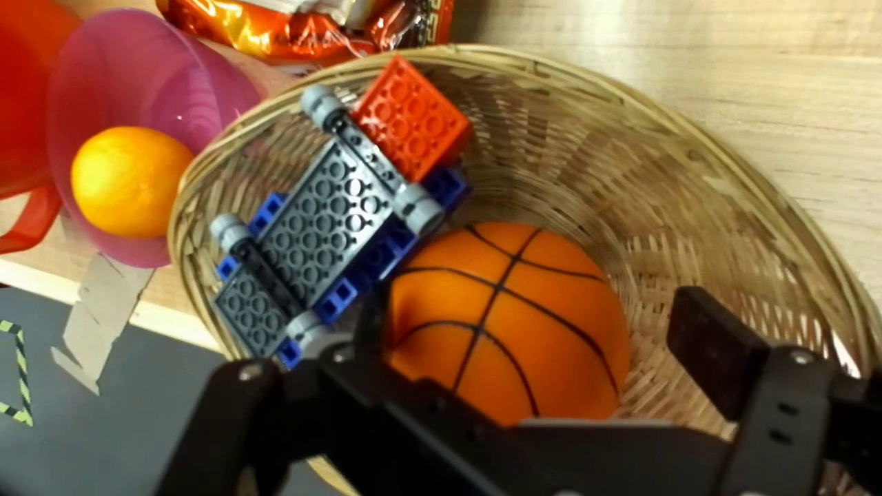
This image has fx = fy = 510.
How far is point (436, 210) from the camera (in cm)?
14.4
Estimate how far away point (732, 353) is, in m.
0.128
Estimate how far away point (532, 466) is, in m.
0.073
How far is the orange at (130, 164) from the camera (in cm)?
23.6
